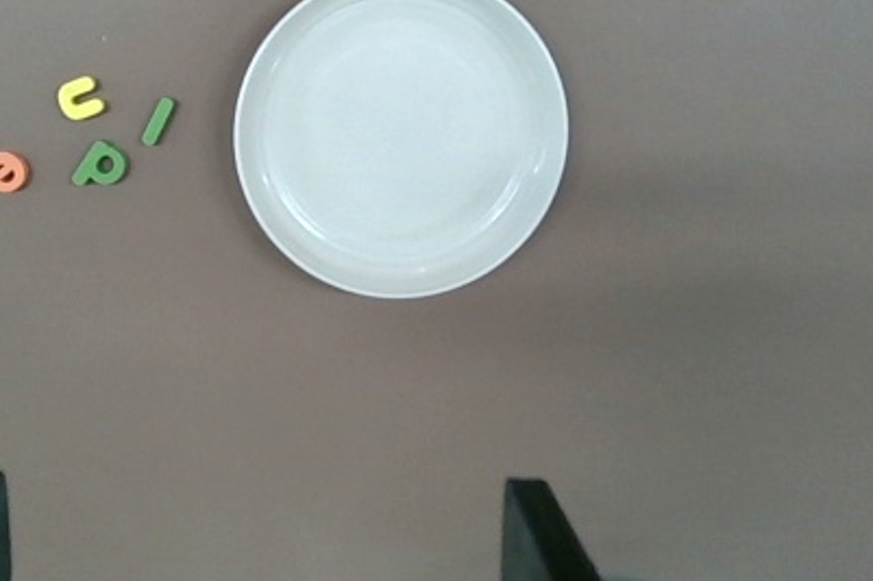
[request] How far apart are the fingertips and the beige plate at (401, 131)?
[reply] Approximately 375 millimeters.
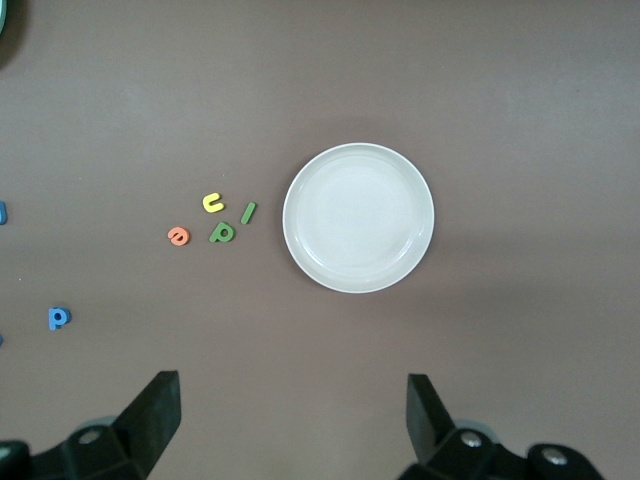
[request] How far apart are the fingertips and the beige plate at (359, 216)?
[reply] Approximately 379 millimeters.
